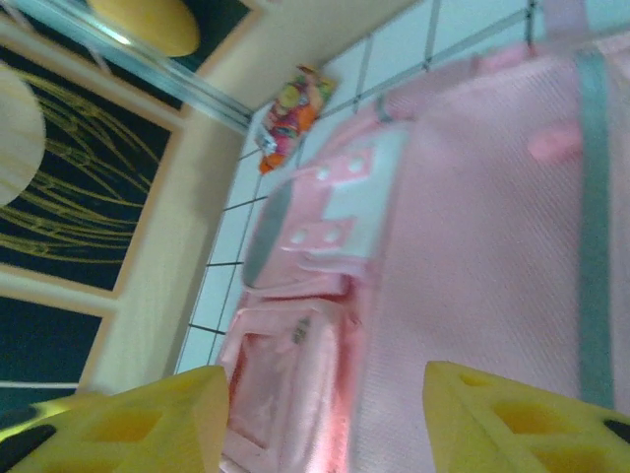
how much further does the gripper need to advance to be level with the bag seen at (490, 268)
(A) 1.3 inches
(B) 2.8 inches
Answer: B
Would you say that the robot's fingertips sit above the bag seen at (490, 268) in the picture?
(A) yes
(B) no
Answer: B
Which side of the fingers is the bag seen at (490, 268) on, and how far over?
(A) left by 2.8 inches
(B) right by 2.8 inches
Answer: B
